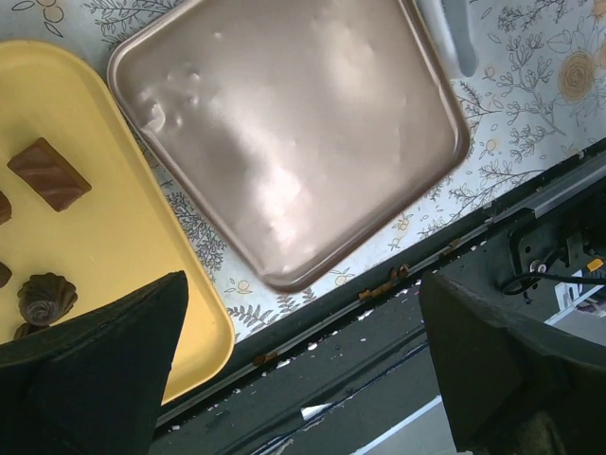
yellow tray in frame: 1.
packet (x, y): Not in frame.
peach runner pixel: Peach runner not found.
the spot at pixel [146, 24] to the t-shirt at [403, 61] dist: Can't see any t-shirt.
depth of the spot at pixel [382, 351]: 0.33 m.
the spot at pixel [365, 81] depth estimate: 0.27 m.
